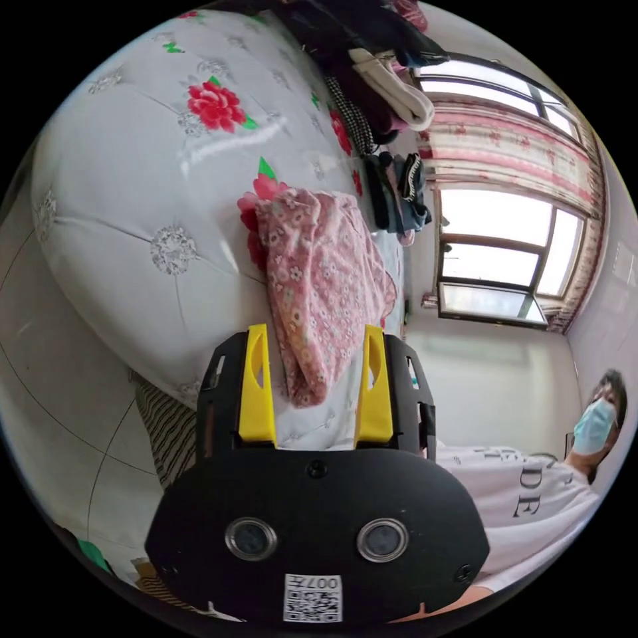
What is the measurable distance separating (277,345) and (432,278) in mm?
2360

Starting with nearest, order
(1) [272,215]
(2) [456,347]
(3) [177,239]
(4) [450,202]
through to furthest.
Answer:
1. (3) [177,239]
2. (1) [272,215]
3. (4) [450,202]
4. (2) [456,347]

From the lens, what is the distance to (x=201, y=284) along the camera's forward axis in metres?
0.133

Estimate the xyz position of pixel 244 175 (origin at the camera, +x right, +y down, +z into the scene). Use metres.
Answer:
(-0.081, -0.157, 0.148)

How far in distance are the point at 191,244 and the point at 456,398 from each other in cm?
243.1

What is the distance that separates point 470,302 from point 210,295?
108.90 inches

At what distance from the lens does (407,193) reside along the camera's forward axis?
44.5 cm

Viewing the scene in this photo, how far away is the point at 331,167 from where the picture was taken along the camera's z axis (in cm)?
30.9

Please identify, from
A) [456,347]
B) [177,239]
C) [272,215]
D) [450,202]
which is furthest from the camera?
[456,347]

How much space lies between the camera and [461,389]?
1.711m

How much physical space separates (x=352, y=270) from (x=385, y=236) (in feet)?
2.311

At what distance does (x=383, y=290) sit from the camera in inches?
17.54

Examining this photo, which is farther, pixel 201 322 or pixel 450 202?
pixel 450 202

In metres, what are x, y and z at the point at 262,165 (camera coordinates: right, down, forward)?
(-0.069, -0.187, 0.165)

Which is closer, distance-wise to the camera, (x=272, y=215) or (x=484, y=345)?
(x=272, y=215)

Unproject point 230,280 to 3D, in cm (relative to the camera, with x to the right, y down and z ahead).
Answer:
(-8.4, -4.2, 15.9)

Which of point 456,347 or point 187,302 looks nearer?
point 187,302

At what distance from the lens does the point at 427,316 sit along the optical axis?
2331mm

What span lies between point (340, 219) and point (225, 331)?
19.6 centimetres

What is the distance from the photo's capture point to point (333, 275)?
0.254 meters

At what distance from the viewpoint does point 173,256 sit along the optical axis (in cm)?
10.8

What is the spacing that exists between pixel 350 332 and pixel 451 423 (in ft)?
7.131

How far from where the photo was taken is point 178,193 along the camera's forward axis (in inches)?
3.81
